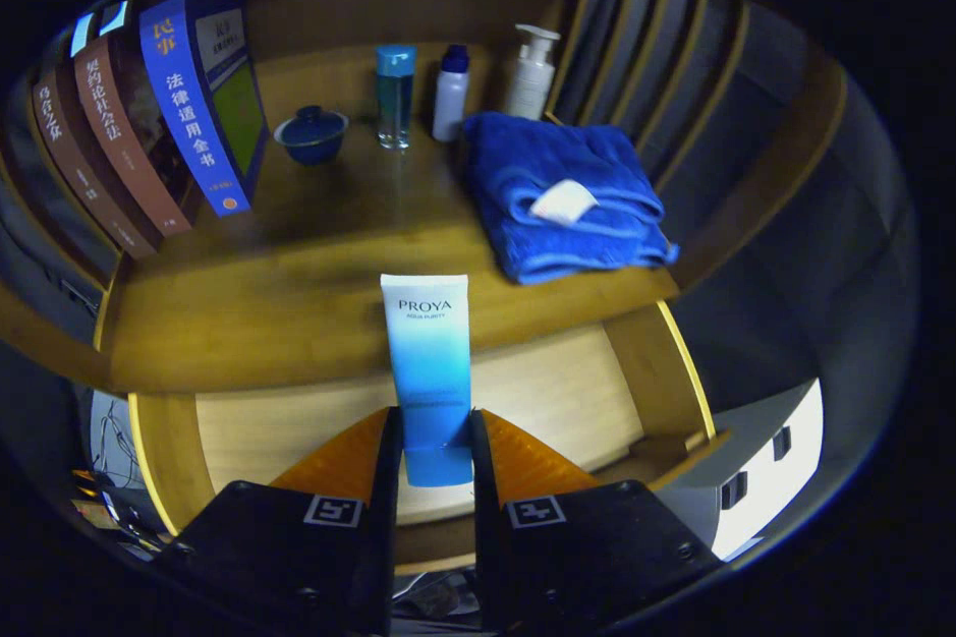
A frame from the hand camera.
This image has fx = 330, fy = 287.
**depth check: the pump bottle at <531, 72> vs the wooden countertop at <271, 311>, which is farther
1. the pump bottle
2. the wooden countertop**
1

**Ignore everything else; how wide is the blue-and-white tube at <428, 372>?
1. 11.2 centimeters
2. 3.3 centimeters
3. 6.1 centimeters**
2

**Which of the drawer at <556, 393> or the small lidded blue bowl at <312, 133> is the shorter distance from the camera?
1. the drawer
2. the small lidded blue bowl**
2

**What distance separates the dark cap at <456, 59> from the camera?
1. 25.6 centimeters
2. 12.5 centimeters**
1

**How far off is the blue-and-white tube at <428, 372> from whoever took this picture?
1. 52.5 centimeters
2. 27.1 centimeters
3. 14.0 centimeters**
3

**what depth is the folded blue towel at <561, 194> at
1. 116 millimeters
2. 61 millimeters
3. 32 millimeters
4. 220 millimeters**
4

